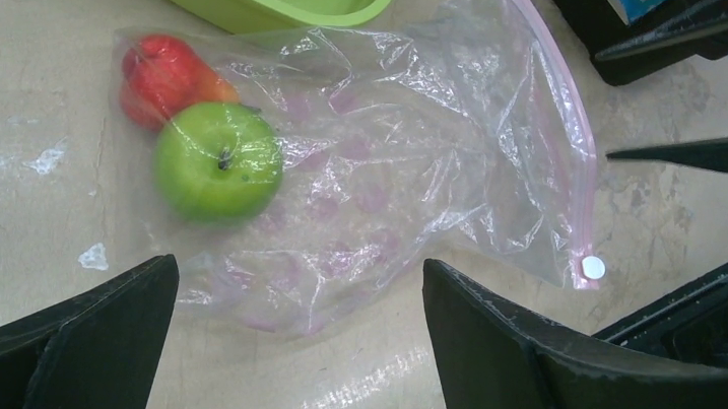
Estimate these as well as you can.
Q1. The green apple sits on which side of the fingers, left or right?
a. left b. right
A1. a.

